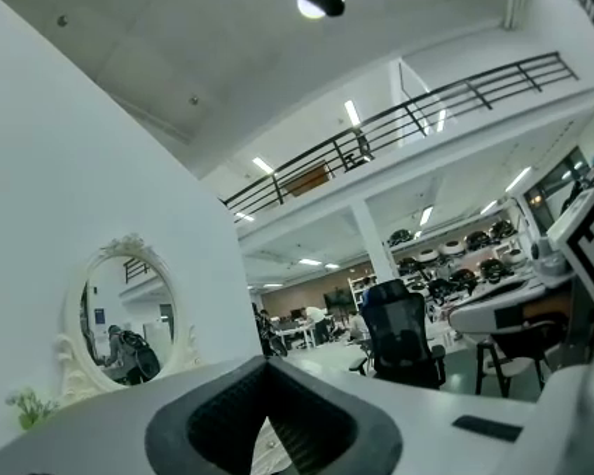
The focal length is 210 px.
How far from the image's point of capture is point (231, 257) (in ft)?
4.910

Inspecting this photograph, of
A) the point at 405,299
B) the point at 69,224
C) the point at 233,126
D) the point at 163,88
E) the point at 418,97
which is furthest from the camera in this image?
the point at 233,126

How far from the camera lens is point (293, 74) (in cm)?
381.1

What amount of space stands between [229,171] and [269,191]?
7.305 ft

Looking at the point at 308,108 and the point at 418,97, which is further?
the point at 308,108

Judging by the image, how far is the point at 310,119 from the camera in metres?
4.606

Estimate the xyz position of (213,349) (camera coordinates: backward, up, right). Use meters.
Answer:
(-0.981, -0.610, -0.439)

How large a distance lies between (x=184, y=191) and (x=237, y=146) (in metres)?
3.968

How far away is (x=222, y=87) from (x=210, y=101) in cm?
41.3

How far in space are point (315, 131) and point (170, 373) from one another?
535.5 centimetres

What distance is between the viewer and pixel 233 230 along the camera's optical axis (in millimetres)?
1654

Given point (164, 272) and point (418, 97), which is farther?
point (418, 97)

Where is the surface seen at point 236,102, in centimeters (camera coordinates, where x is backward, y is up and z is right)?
(-413.9, 299.6, -123.0)

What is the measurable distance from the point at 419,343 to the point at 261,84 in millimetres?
4964

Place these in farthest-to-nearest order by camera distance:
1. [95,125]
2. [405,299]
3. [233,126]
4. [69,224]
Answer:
[233,126], [405,299], [95,125], [69,224]

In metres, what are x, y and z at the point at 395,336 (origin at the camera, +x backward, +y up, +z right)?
(-1.533, -0.767, 0.809)

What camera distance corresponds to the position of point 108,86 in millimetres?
2765

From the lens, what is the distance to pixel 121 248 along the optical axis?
702 millimetres

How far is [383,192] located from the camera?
3074 mm

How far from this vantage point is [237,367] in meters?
0.084

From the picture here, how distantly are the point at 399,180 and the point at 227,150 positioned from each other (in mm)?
3826

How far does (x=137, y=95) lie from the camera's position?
3.256 m

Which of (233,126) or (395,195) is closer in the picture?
(395,195)
